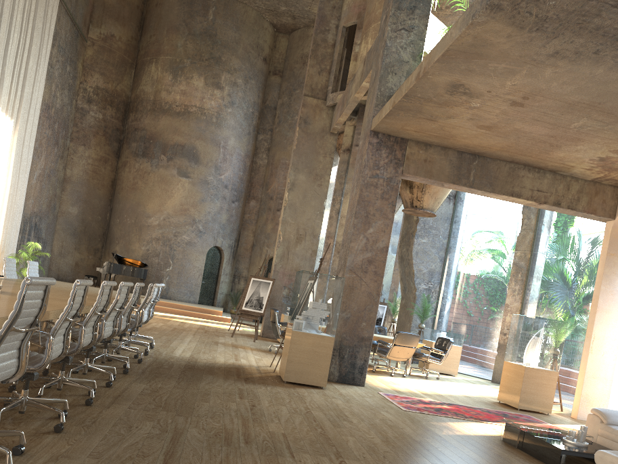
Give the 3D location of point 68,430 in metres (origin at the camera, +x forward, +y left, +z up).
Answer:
(3.92, 1.63, -1.34)

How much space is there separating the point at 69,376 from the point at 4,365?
2.47m

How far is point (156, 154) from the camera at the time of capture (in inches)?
877

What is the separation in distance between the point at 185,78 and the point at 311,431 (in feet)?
63.5

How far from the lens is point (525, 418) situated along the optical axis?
8.28 metres

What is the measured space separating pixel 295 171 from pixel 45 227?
379 inches

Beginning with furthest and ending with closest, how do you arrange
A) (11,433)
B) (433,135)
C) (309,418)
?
1. (433,135)
2. (309,418)
3. (11,433)

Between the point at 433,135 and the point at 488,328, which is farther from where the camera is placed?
the point at 488,328

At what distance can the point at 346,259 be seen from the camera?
29.9 feet

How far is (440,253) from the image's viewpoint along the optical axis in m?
16.0

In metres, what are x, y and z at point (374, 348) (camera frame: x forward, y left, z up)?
(11.53, -1.30, -2.29)

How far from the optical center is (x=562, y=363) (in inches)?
1226

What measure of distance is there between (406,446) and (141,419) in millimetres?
2336

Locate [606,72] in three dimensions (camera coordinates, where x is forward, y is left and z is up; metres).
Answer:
(6.02, -2.91, 1.54)

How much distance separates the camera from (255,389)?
695 centimetres

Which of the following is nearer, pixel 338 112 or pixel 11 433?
pixel 11 433

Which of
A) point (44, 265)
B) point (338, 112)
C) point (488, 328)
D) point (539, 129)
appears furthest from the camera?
point (488, 328)

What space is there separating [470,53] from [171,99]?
58.4 feet

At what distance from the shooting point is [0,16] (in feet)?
48.1

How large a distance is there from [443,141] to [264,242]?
1490 centimetres

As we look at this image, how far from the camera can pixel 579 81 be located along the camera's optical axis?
20.7 feet

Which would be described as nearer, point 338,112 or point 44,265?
point 338,112

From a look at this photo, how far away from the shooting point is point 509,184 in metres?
9.49
